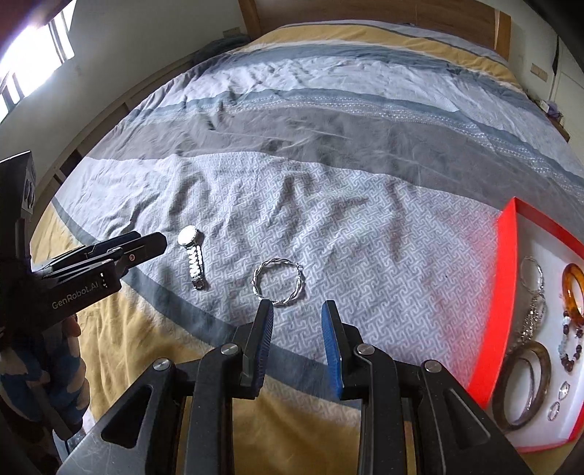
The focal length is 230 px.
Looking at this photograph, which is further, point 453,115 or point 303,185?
point 453,115

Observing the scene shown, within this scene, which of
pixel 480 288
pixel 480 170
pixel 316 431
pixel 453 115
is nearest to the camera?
pixel 316 431

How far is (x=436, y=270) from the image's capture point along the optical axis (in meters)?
0.155

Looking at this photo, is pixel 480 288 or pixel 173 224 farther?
pixel 173 224

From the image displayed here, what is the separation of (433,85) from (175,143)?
588 mm

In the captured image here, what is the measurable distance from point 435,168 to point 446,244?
10.2 cm

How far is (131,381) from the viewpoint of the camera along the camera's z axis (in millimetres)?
139

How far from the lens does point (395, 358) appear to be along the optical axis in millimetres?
132

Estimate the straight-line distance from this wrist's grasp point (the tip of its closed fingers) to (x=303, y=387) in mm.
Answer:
58

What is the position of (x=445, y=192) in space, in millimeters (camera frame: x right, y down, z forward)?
(152, -58, 189)

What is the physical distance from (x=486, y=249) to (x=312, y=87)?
1.408ft

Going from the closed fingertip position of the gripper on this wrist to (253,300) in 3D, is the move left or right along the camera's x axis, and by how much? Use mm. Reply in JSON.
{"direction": "left", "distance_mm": 36}

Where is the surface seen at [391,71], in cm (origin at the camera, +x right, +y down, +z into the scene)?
(25.1, -47.2, 42.0)

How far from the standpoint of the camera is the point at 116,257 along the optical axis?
0.114 metres

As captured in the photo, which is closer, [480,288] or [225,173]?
[480,288]

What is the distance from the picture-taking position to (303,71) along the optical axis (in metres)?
0.459

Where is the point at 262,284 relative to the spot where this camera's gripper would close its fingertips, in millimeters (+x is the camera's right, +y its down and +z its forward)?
(-29, -9, 47)

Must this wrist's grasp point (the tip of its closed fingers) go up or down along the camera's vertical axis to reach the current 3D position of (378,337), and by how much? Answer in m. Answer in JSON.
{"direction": "down", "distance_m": 0.026}

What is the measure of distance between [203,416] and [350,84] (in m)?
0.527

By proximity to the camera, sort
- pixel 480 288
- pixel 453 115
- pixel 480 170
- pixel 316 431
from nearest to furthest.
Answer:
1. pixel 316 431
2. pixel 480 288
3. pixel 480 170
4. pixel 453 115

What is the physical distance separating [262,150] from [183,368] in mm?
252

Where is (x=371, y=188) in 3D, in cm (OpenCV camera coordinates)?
(7.2, -5.9, 20.6)

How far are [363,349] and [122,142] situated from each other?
72.3 cm

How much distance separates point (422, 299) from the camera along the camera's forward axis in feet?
0.480

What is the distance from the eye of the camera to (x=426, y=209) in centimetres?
18.3

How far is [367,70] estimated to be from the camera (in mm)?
426

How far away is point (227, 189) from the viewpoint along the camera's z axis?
0.783 ft
